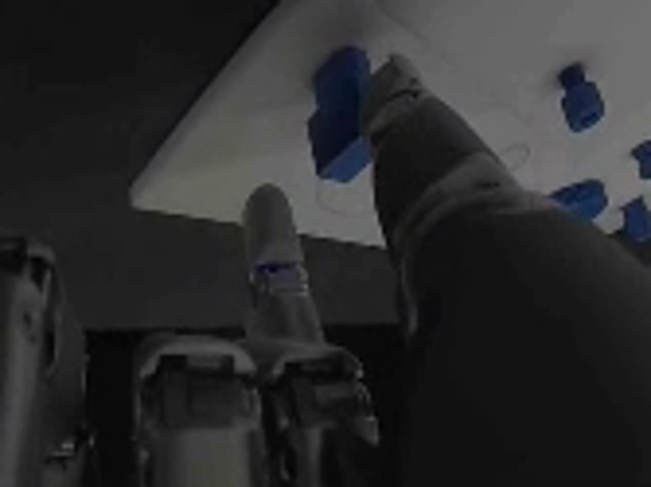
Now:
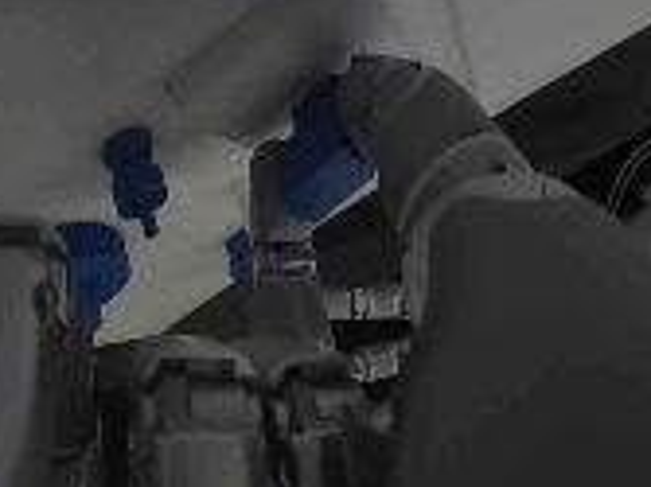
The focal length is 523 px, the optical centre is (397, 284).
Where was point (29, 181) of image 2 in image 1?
[607, 156]
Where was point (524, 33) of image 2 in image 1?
out of view
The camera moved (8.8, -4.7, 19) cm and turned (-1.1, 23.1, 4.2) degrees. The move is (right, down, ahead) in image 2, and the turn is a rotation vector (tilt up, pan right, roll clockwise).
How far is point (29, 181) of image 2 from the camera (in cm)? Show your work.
Same point in image 1: (607, 156)
Lens distortion: too large to triangulate
Depth by eye ≈ 11.1 cm
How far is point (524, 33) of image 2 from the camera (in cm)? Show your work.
Same point in image 1: out of view, so can't triangulate
Depth by eye ≈ 16.9 cm
